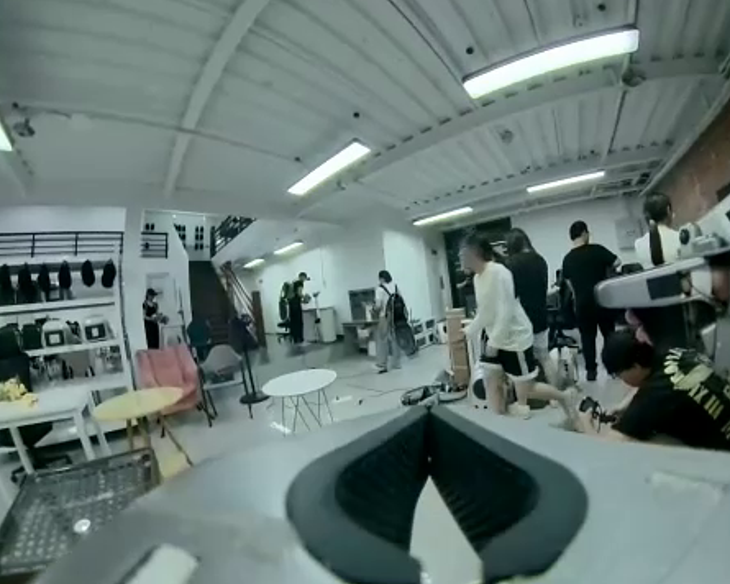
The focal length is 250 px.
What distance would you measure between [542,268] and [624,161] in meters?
2.870

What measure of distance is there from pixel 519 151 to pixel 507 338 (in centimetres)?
266.6

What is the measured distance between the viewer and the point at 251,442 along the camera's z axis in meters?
2.072

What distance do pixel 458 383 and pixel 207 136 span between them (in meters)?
3.436

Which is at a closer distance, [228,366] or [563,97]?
[563,97]

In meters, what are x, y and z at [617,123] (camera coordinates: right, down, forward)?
(2.839, -1.994, 1.567)

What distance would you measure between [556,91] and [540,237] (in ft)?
10.426

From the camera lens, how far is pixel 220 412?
276.6cm

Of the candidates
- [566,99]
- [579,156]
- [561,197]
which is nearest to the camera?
[566,99]

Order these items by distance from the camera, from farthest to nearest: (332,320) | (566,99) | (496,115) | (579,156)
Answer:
(332,320) → (579,156) → (496,115) → (566,99)

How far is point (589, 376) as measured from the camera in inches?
69.17

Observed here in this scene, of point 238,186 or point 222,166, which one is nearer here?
point 222,166

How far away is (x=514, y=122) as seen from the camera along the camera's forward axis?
1.971 m

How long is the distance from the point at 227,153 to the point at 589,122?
161.45 inches

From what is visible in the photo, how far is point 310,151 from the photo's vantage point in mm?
2655

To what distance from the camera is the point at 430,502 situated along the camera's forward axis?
3.610ft

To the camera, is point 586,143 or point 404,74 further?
point 586,143

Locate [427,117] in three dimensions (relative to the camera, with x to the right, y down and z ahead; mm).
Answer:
(546, -1722, 2046)

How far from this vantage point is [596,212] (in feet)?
10.518

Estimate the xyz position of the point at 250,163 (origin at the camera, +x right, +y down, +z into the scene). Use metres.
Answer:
(-1.427, -1.503, 2.726)

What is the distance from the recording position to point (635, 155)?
6.198ft

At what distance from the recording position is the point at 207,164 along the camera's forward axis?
259.0 cm

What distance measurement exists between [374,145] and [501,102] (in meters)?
1.425
